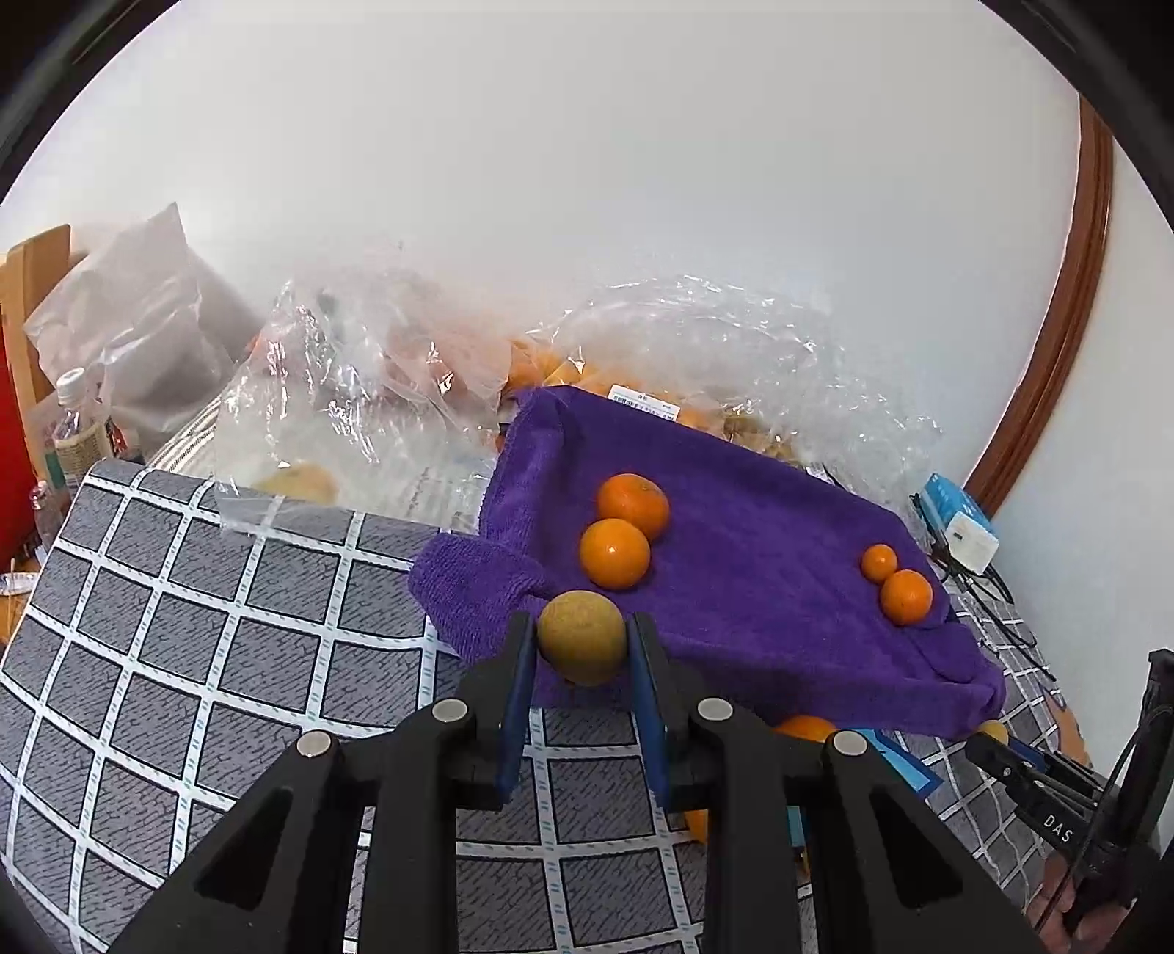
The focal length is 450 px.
Q1. Judging by the image, how wide do you think the brown fruit at [580, 624] is? Roughly is fine. Tell me briefly.
A1. Roughly 0.02 m.

Q2. What's the z-distance of the purple towel from the camera? Roughly is fine. Tell me briefly.
A2. It's roughly 0.25 m from the lens.

Q3. depth of the grey checked cloth
Roughly is fine. Tell me briefly.
A3. 0.13 m from the camera.

